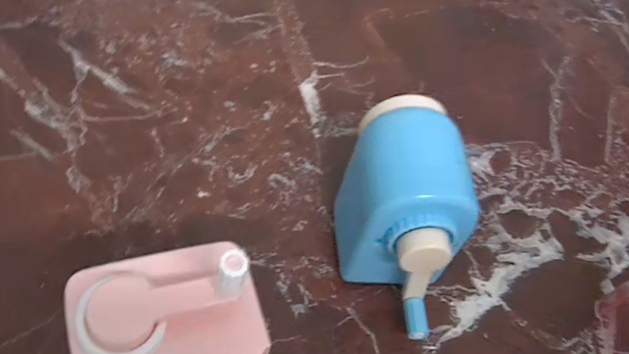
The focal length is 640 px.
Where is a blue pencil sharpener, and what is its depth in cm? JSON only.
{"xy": [409, 207], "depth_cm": 30.0}
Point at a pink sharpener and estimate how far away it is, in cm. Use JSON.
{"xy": [162, 315], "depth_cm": 25.3}
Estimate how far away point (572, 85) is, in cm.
48.8
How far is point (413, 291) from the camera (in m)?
0.338
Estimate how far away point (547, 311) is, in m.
0.380
